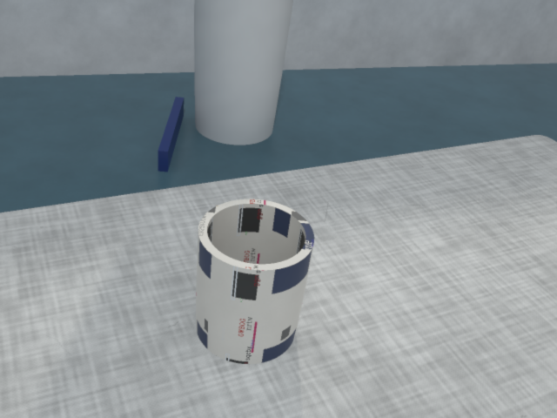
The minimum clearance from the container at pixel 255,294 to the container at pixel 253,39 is 19.1 centimeters.
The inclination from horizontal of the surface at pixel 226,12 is 89 degrees.
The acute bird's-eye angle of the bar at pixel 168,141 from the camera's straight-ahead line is 5 degrees.
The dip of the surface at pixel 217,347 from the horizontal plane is 88 degrees.
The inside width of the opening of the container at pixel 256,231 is 5.3 centimeters.
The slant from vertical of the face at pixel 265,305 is 0 degrees.
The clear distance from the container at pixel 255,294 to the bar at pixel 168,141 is 15.1 centimeters.
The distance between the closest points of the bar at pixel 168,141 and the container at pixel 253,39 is 1.2 centimeters.
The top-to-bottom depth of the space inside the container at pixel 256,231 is 6.8 centimeters.
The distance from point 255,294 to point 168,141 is 23.0 centimeters.
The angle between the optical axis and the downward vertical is 55 degrees.
